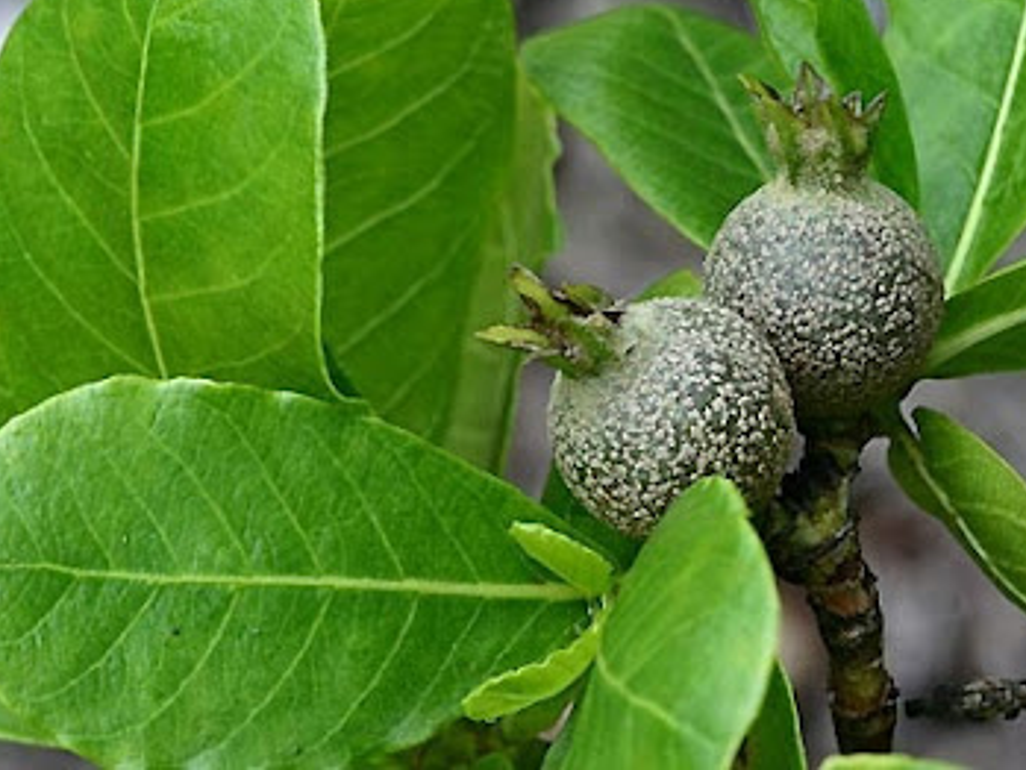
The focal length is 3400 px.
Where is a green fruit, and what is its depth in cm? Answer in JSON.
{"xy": [830, 260], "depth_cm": 35.7}
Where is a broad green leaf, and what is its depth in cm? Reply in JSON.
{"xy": [163, 148], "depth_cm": 35.9}
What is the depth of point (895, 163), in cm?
39.1
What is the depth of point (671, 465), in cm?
34.7
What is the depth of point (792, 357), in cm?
35.9
